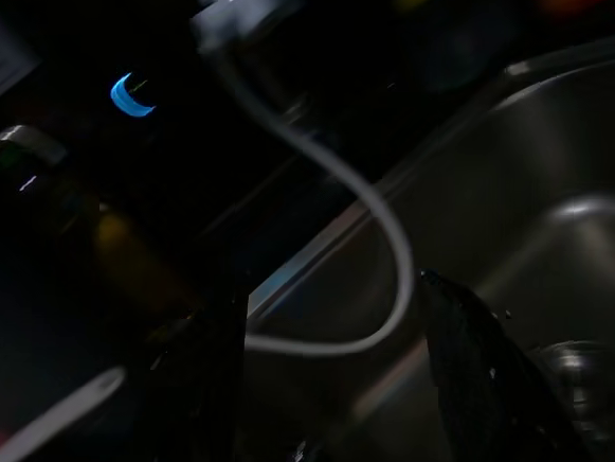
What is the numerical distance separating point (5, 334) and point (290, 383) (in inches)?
10.85

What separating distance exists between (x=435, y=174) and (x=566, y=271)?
0.195 m

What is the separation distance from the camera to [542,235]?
21.51 inches

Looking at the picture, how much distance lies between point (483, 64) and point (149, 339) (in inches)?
21.99

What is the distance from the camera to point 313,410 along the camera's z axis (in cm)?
48.2

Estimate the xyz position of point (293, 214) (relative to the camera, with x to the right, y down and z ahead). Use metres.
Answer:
(-0.018, -0.020, 0.547)

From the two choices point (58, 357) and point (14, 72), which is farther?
point (14, 72)

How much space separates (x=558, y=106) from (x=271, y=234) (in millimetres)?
372

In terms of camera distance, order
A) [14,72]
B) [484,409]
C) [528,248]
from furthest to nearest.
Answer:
[528,248] → [14,72] → [484,409]

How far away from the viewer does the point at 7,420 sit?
320 millimetres

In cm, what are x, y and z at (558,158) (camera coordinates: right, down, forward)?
(30.8, -8.9, 51.7)

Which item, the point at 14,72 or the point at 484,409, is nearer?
the point at 484,409

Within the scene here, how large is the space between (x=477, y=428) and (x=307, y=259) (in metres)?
0.426

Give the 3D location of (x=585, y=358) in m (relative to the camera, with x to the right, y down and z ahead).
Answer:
(0.283, 0.130, 0.423)

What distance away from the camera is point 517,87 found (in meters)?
0.522

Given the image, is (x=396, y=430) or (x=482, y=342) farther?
(x=396, y=430)

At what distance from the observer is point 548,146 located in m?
0.515

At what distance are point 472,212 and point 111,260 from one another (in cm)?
44.6

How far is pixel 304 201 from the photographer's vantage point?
1.816 feet

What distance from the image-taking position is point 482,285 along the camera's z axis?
54.8 centimetres

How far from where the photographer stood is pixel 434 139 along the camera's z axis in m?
0.530

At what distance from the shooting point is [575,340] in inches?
17.39

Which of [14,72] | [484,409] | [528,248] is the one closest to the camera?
[484,409]
